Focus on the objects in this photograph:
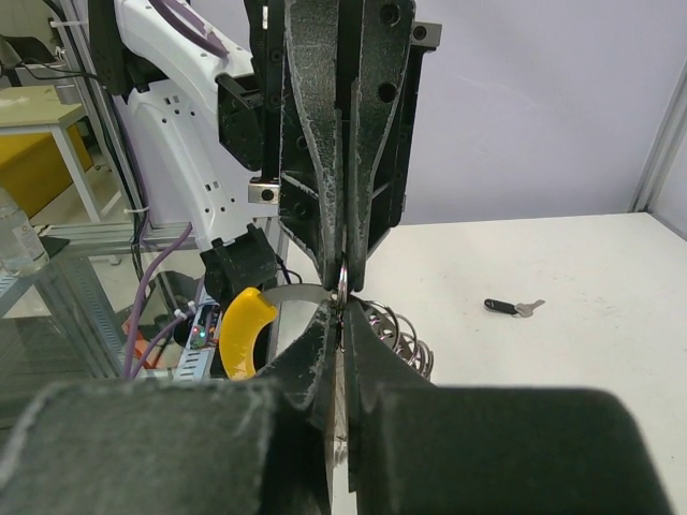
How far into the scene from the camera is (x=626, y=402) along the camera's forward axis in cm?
46.6

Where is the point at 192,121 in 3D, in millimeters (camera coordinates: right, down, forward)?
(-174, -158, 474)

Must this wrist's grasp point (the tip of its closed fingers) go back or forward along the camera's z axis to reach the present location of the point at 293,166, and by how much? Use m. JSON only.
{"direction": "forward", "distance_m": 0.039}

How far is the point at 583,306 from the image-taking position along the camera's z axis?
1.960ft

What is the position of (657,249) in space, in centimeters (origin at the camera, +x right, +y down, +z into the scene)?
(53.4, -1.9, 70.7)

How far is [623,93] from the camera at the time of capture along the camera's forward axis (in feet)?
2.414

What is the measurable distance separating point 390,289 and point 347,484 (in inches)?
23.01

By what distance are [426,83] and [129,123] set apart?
51.6cm

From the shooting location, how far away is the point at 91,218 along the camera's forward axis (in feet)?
6.438

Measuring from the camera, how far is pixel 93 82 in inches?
25.51

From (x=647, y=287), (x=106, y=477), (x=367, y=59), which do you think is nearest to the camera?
(x=106, y=477)

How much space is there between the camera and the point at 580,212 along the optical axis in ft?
2.867

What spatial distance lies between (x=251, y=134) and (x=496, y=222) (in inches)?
23.88

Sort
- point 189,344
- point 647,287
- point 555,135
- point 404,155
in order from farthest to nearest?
point 555,135 > point 647,287 > point 189,344 > point 404,155

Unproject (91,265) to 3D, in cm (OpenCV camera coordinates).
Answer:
(-51.7, 1.0, 84.5)

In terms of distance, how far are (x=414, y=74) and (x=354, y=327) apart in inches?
5.61

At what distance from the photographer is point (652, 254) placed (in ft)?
2.282

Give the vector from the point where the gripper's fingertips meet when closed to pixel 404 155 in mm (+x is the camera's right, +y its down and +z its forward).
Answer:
(29, -68, 48)

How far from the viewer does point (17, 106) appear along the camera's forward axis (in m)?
1.800

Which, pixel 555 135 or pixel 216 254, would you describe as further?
pixel 555 135

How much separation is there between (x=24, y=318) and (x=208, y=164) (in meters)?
0.628

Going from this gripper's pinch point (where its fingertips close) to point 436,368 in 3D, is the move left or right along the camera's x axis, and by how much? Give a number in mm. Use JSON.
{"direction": "right", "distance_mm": 114}

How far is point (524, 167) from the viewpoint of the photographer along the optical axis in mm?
811

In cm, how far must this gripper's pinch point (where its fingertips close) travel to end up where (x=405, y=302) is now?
48.2

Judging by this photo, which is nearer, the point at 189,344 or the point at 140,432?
the point at 140,432

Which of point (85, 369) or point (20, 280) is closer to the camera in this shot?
point (20, 280)

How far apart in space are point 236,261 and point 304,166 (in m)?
0.328
